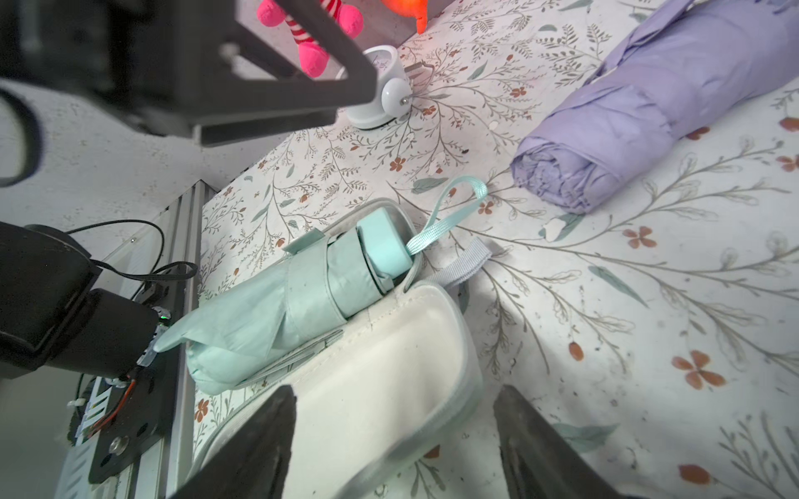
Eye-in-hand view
For the gripper to line up with the lilac umbrella at <705, 58>, what vertical move in the gripper's own frame is needed?
Answer:
up 10.4 cm
Moving forward 17 cm along where it's aimed, does the hand stay short of the lilac umbrella at <705, 58>?
Answer:
no
You're trying to reach the lilac umbrella at <705, 58>. Move left or right?
Answer:
right
